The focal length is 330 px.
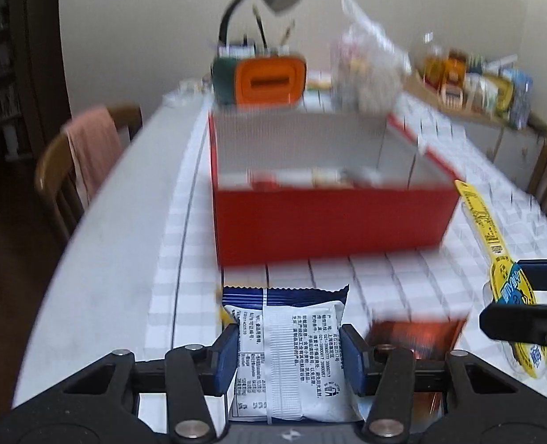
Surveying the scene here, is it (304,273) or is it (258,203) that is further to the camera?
(304,273)

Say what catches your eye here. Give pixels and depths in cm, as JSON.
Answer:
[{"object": "red box", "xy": [333, 219], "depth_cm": 32.4}, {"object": "checked tablecloth", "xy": [434, 275], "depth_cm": 35.6}]

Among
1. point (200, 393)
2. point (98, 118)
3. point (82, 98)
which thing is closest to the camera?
point (200, 393)

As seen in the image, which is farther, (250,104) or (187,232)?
(250,104)

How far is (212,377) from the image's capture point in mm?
89

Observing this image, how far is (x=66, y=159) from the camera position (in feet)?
1.99

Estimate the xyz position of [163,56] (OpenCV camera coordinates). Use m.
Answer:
(-0.386, -0.588, 1.018)

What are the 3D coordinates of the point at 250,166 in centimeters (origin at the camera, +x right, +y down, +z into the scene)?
(-3.6, -8.6, 50.3)

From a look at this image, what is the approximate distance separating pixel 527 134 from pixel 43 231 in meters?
2.39

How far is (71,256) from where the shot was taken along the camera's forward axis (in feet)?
1.18

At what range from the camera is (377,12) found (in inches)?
38.18

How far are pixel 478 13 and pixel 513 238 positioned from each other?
3.611 ft

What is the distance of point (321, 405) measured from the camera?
0.11m

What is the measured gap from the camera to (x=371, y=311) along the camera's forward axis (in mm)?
315

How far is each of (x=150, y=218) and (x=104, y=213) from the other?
7.9cm

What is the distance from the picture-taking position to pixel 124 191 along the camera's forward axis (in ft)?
1.56

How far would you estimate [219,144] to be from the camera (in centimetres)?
47.3

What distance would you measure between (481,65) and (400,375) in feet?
4.60
